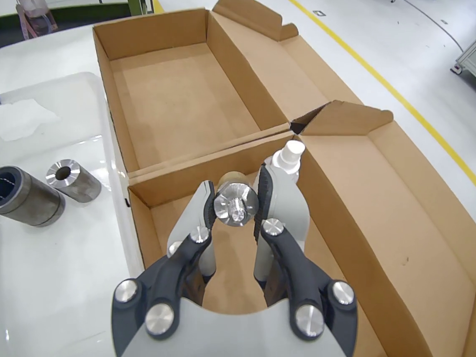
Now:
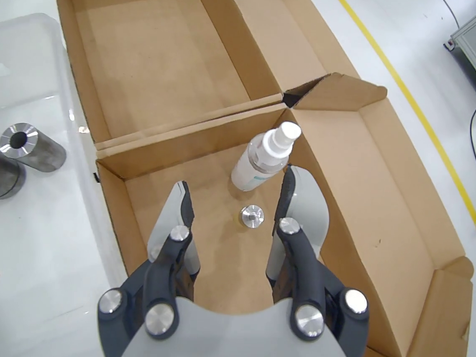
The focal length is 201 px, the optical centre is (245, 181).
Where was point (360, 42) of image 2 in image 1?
[365, 78]
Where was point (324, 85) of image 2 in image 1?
[326, 112]
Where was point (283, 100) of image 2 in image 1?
[290, 129]
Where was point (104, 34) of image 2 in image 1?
[137, 89]
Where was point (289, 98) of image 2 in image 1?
[296, 126]
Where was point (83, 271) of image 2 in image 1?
[108, 296]
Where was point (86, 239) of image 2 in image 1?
[113, 264]
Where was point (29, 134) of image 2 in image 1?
[72, 168]
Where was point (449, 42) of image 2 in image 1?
[455, 66]
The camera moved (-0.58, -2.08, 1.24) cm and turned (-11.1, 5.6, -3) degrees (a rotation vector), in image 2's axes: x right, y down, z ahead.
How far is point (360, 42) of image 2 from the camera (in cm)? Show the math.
Match in image 1: (365, 78)
Lens distortion: too large to triangulate
Depth ≈ 144.0 cm
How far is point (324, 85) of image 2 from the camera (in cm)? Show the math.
Match in image 1: (326, 112)
Lens distortion: small
Without the rotation = (326, 112) rotated by (11.1, -5.6, 3) degrees = (315, 73)
Shift in y = 73 - 85 = -12 px
Pixels from centre = 73 - 181 = -108 px
Depth = (focal length * move down - pixels from centre * move ahead) / shift = (201 * (-2.08) - (-108) * 1.24) / (-12) = (-418.08 - (-133.92)) / (-12) = -284.16 / (-12) = 23.7 cm
